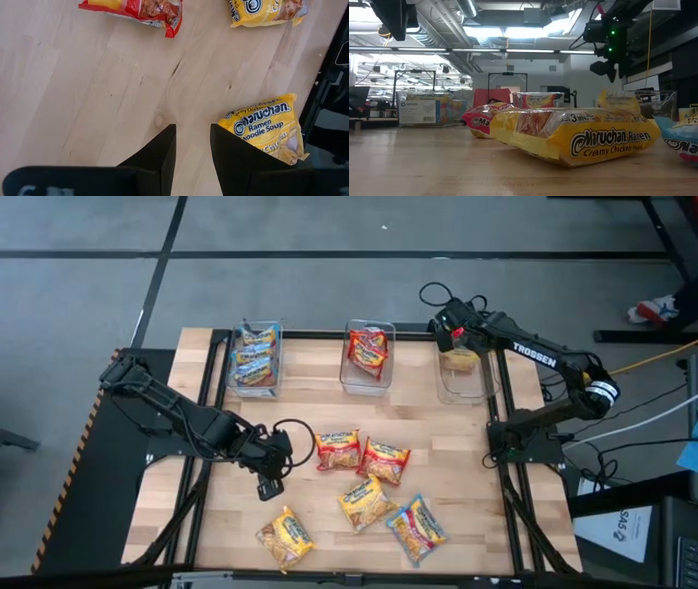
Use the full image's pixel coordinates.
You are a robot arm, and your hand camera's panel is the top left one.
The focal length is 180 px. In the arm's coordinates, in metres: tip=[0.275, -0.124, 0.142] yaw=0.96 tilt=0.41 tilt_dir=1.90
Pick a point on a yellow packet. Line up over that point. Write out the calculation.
Yellow packet: at (268, 128)
Going straight down, the gripper lands at: (158, 111)
Gap right in the picture ≈ 0.153 m
Gap up in the picture ≈ -0.026 m
Picture right, in the arm's axes = (cos(yaw), sin(yaw)) = (cos(0.96), sin(0.96)) = (0.574, 0.819)
Picture up, in the arm's axes = (-sin(yaw), cos(yaw)) = (-0.819, 0.574)
Move = gap right × picture right + gap up × picture up = 0.153 × (0.574, 0.819) + (-0.026) × (-0.819, 0.574) = (0.109, 0.110) m
New position = tip + move = (0.275, -0.124) + (0.109, 0.110) = (0.384, -0.014) m
Distance to move = √(0.109² + 0.110²) = 0.155 m
Lined up already (within 0.02 m)? 0.155 ≥ 0.02, so no
